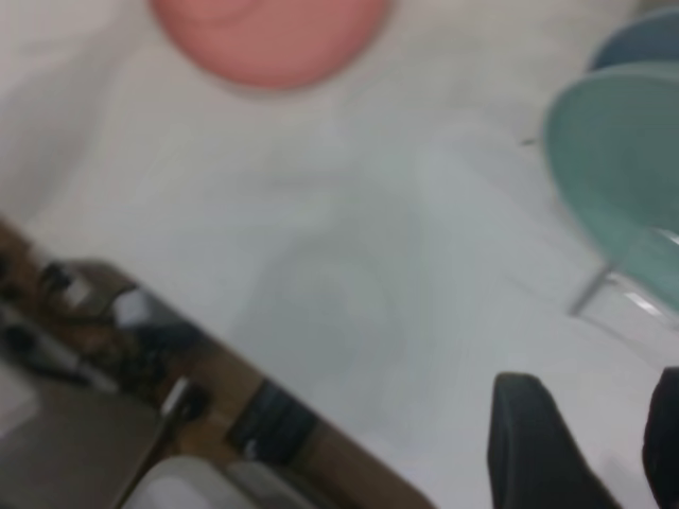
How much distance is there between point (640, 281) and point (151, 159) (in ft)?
1.285

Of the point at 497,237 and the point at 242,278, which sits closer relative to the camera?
the point at 497,237

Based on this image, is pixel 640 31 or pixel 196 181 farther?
pixel 196 181

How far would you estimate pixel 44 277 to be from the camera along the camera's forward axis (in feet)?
5.667

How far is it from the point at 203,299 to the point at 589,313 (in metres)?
0.276

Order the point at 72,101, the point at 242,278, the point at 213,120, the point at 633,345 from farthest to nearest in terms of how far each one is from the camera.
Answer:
the point at 72,101
the point at 213,120
the point at 242,278
the point at 633,345

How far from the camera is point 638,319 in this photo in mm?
399

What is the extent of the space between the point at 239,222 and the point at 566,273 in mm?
245

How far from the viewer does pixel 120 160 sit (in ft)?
1.858

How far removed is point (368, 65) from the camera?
20.45 inches

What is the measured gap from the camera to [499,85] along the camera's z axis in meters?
0.479

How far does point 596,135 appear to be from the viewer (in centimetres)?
32.2

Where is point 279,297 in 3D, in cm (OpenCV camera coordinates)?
(-4.0, 2.8, 47.8)

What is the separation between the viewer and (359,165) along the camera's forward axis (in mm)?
493

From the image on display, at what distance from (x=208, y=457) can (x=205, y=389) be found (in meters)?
0.152

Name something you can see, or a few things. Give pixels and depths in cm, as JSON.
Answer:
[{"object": "plate", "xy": [271, 31], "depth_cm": 55.4}, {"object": "rack", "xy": [614, 280], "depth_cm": 41.0}]

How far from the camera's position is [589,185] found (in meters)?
0.367

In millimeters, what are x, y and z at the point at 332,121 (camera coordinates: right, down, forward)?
(-1, -110, 513)
